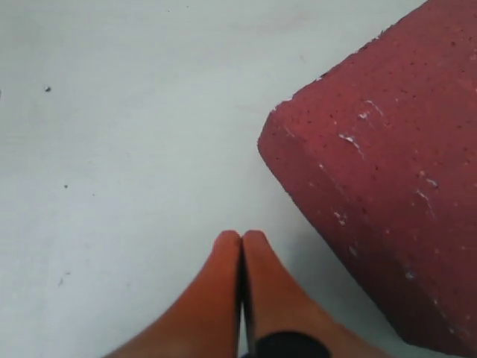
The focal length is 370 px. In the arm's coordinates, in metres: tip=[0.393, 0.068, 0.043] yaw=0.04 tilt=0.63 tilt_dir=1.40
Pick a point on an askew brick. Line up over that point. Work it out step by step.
Askew brick: pixel (370, 148)
Where the gripper would land: (221, 260)
Error right in the image ≈ 0.055 m
Error up in the image ≈ 0.044 m
Image right, in the arm's axes = (cos(yaw), sin(yaw)) = (cos(0.04), sin(0.04)) = (0.999, 0.040)
Image up, in the arm's axes = (-sin(yaw), cos(yaw)) = (-0.040, 0.999)
Move = error right × image right + error up × image up = 0.055 × (0.999, 0.040) + 0.044 × (-0.040, 0.999) = (0.053, 0.046) m
Goal = tip + move = (0.393, 0.068) + (0.053, 0.046) = (0.446, 0.114) m
Length of the move = √(0.053² + 0.046²) = 0.070 m
Lined up before moving (within 0.02 m)? 0.070 ≥ 0.02, so no
